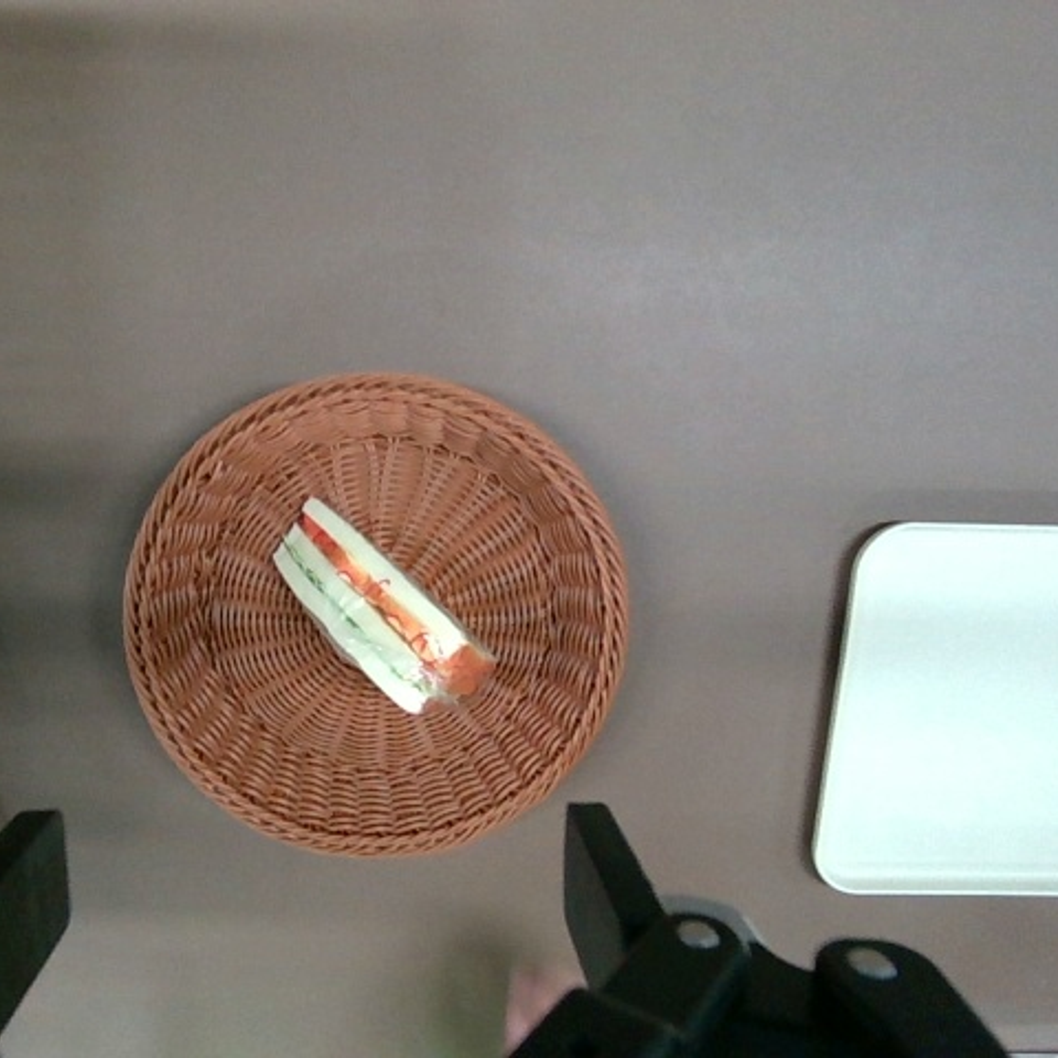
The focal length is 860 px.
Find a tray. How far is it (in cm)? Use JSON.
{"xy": [979, 706], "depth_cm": 57.1}
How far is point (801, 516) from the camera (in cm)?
54.7
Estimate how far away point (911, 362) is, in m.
0.528
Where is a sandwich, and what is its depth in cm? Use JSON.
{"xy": [378, 607], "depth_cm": 47.7}
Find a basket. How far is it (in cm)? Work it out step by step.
Position in the image: (208, 715)
Opposite edges: (124, 614), (627, 614)
Apparent size = 627 - 124 = 503 px
Actual size ≈ 29.5 cm
Depth = focal length · actual size / apparent size = 860 · 29.5 / 503 = 50.4 cm
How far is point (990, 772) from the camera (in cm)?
58.1
